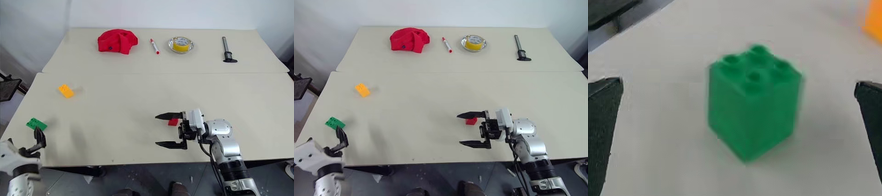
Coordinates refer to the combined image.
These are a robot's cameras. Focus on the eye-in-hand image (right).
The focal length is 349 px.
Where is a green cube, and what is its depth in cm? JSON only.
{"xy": [754, 99], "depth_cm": 14.7}
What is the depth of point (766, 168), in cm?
15.9
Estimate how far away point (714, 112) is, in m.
0.177
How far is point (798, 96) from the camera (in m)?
0.166
